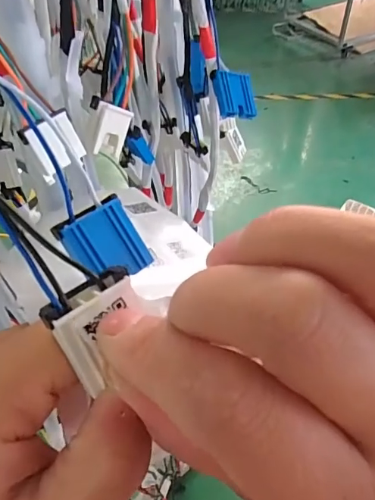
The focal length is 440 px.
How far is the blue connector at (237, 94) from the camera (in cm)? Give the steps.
Edges: (228, 70), (228, 117)
Real size ≈ 2.8 cm
Size in the image = 117 - 70 = 47 px
Distance = focal length · real size / size in the image = 440 · 2.8 / 47 = 26.2 cm
